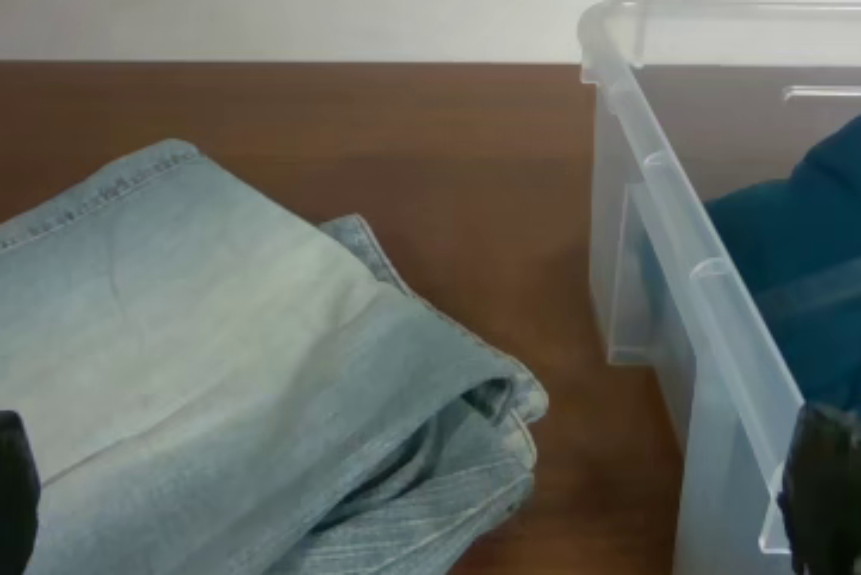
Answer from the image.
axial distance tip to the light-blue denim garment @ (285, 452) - 11 cm.
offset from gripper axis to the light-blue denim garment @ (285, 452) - Left 4 cm / down 11 cm.
